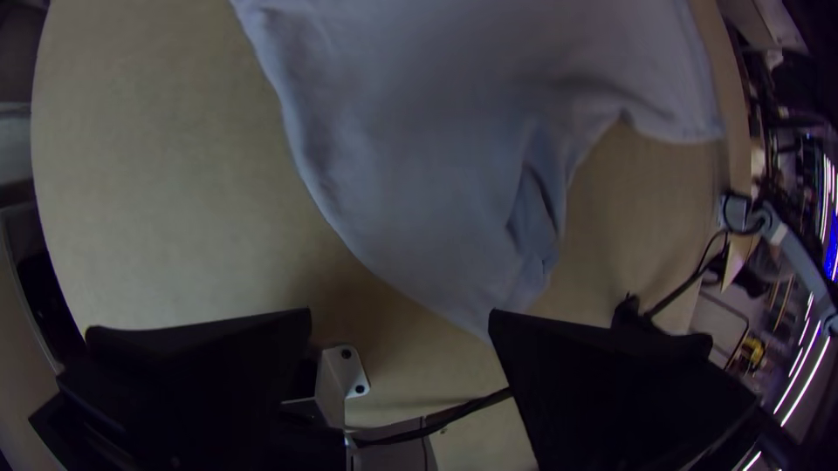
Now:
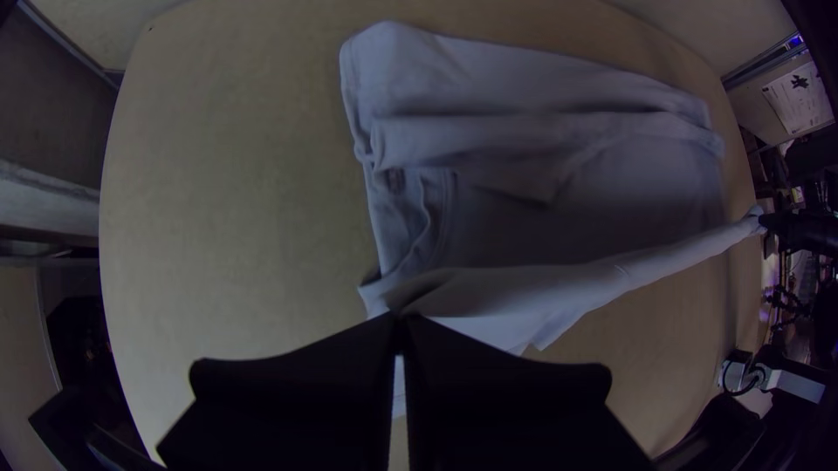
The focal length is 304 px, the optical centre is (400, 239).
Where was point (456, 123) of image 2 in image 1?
out of view
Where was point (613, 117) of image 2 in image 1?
out of view
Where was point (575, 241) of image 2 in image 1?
out of view
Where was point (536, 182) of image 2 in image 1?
out of view
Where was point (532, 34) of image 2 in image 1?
out of view
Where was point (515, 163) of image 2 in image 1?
out of view
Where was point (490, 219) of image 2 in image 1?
out of view
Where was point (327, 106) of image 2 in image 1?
out of view
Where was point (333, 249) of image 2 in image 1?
out of view
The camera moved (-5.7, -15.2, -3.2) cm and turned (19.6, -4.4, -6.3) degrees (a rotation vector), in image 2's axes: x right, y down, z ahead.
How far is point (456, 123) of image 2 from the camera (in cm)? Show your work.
Match in image 1: out of view, so can't triangulate
Depth by eye ≈ 22.6 cm
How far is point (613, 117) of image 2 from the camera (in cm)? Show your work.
Match in image 1: out of view, so can't triangulate
Depth by eye ≈ 25.4 cm
